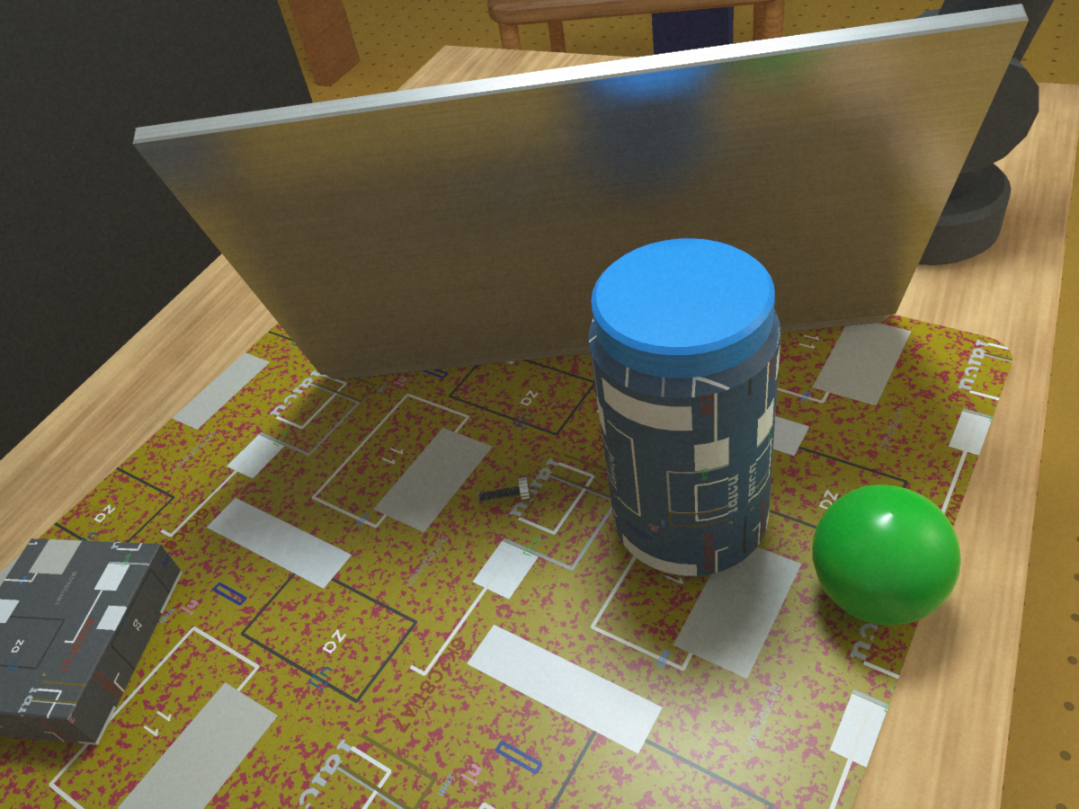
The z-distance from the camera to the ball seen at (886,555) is 336 millimetres.
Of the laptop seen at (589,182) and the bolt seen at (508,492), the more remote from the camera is the bolt.
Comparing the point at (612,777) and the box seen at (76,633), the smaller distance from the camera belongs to the point at (612,777).
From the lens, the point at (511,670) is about 382 millimetres away.
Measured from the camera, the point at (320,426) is 505 millimetres away.
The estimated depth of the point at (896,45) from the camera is 314 millimetres.
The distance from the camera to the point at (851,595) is 347 millimetres.
